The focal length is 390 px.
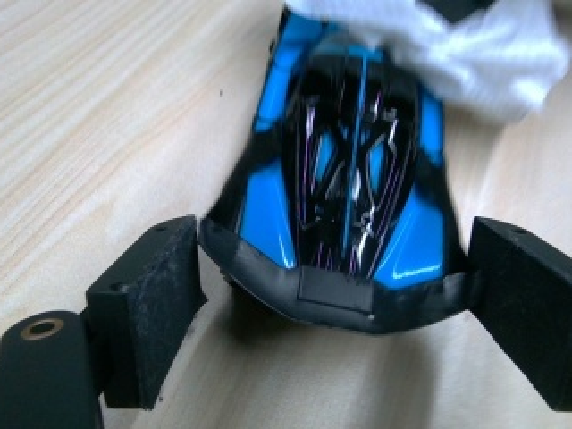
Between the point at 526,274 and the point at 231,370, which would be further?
the point at 231,370

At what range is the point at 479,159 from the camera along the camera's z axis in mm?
152

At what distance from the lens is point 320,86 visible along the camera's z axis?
0.103 meters

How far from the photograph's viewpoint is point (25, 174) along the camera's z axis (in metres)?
0.137

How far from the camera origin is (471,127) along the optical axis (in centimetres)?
16.1

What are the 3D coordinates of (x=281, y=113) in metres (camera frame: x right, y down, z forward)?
(-0.001, -0.027, 0.104)

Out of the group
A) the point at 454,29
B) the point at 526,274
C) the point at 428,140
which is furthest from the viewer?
the point at 454,29

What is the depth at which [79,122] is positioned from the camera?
0.150 metres

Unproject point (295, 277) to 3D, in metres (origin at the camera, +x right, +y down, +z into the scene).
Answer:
(0.002, 0.012, 0.074)

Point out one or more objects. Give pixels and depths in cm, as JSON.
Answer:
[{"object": "blue-and-black toy car", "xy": [345, 179], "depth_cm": 8.8}]

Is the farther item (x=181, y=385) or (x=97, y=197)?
(x=97, y=197)

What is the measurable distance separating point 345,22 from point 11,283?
12.7 centimetres

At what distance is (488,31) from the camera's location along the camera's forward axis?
0.403ft

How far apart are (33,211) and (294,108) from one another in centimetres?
9.3

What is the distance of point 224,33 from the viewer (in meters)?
0.183

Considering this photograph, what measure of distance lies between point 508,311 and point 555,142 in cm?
12.1

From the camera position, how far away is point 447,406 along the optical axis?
10.5 centimetres

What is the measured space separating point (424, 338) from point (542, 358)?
50 millimetres
